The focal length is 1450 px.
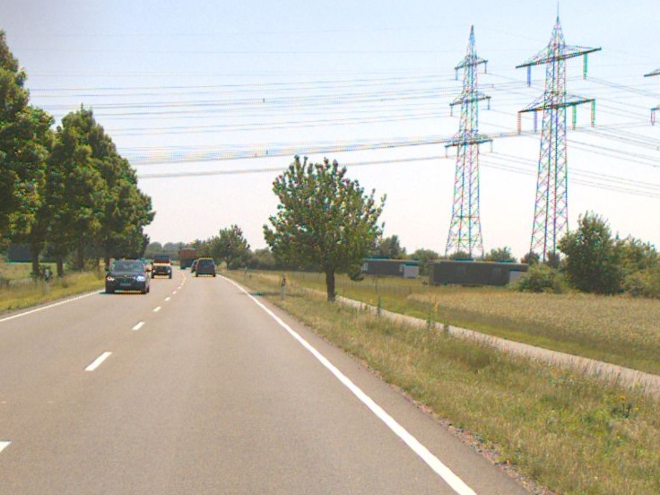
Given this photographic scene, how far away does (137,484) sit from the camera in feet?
32.7

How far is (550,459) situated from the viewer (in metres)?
11.3

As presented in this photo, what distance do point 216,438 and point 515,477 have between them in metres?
3.09

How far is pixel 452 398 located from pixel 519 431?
3.11m

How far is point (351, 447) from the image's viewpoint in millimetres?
12206

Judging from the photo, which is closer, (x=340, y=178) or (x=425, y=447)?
(x=425, y=447)

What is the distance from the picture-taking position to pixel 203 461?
36.4 ft

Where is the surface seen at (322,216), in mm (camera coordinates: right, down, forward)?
(-356, -1383, 68447)

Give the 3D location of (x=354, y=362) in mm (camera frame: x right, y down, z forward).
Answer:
(375, 1695, 22394)

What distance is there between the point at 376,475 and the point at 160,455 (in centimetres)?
200

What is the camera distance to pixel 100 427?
13412 mm

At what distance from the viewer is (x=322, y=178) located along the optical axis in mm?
70613

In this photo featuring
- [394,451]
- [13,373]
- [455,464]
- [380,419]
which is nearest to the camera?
[455,464]

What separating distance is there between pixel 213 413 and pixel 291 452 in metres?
3.08

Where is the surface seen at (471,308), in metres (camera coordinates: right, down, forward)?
(6.68, 2.78, 69.13)

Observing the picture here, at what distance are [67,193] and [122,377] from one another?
57833 mm

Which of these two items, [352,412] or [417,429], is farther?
[352,412]

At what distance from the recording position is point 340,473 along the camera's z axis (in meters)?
10.8

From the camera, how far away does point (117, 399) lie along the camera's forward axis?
52.9 ft

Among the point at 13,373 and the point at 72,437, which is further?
the point at 13,373

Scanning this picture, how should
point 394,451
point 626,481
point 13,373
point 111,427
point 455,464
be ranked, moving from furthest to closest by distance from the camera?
point 13,373, point 111,427, point 394,451, point 455,464, point 626,481

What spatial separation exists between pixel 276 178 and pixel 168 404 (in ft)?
183

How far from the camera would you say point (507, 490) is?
10.00 meters
